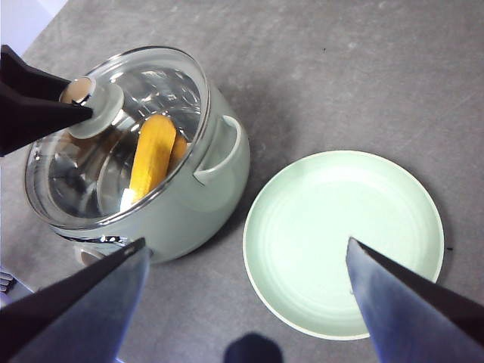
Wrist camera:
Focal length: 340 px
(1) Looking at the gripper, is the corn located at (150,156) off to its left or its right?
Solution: left
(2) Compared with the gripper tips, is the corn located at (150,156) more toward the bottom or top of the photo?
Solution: top
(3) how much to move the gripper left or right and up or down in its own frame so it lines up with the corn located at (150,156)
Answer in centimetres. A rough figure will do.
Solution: left 12, then down 5
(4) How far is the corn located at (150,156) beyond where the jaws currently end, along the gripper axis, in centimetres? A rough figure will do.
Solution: 28
